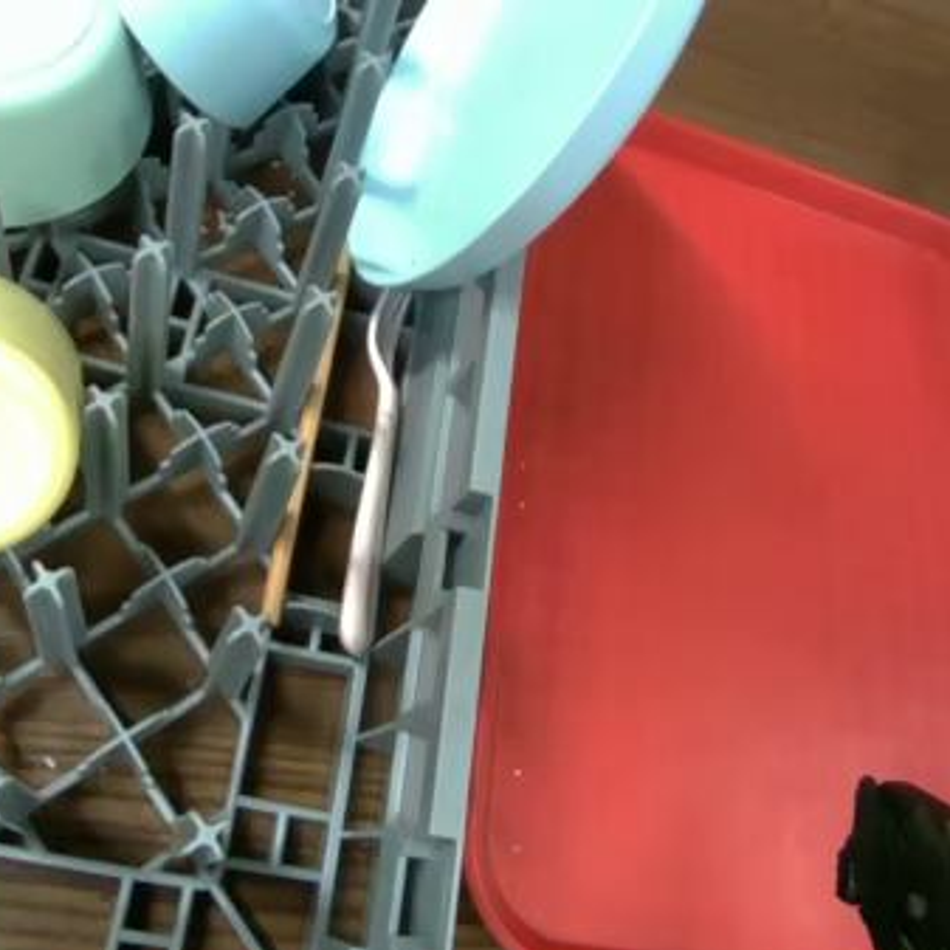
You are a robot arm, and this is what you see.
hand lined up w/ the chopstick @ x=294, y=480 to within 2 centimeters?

no

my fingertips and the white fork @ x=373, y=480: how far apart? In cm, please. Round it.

roughly 25 centimeters

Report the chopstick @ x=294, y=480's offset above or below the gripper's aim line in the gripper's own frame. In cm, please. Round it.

4 centimeters down

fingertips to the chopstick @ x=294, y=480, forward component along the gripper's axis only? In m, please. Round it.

roughly 0.17 meters

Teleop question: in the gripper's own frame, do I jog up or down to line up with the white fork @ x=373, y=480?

down

